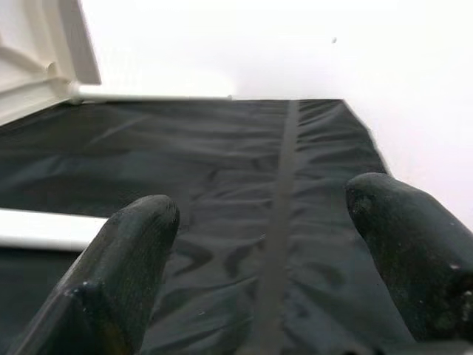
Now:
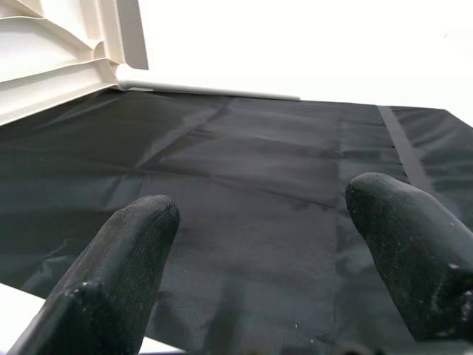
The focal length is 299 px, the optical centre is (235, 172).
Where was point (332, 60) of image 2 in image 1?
[250, 64]
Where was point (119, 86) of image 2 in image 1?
[72, 100]
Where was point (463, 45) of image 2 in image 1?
[348, 44]
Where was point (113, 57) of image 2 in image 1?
[65, 75]
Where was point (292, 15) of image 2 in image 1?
[212, 29]
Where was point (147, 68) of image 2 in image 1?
[98, 82]
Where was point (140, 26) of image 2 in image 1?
[88, 48]
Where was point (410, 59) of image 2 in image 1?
[311, 58]
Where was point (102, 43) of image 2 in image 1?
[53, 63]
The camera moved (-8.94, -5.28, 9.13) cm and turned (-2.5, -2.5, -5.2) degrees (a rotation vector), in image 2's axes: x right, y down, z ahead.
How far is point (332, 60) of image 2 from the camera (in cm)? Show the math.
Match in image 1: (250, 64)
Lens distortion: small
Corrected for the turn = (250, 64) rotated by (2.5, 2.5, 5.2) degrees = (274, 51)
Disparity in x = 274 − 332 = -58 px
Pixels from centre = 274 − 235 = 39 px
Depth = (focal length × move right − pixels from centre × move ahead) ÷ disparity = (299 × (-8.94) − 39 × 9.13) ÷ (-58) = (-2673.06 − 356.07) ÷ (-58) = -3029.13 ÷ (-58) = 52.2 cm
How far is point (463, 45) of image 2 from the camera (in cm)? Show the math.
Match in image 1: (348, 44)
Lens distortion: small
Corrected for the turn = (348, 44) rotated by (2.5, 2.5, 5.2) degrees = (378, 38)
Disparity in x = 378 − 463 = -85 px
Pixels from centre = 378 − 235 = 143 px
Depth = (focal length × move right − pixels from centre × move ahead) ÷ disparity = (299 × (-8.94) − 143 × 9.13) ÷ (-85) = (-2673.06 − 1305.59) ÷ (-85) = -3978.65 ÷ (-85) = 46.8 cm
